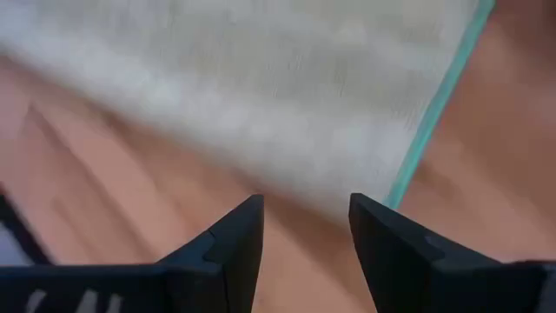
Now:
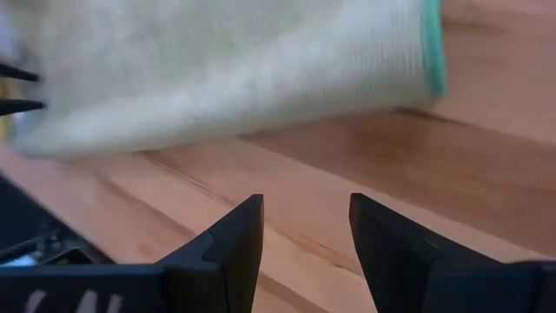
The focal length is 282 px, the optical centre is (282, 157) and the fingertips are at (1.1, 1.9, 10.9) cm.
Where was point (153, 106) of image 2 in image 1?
[138, 78]
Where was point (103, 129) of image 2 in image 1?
[77, 63]
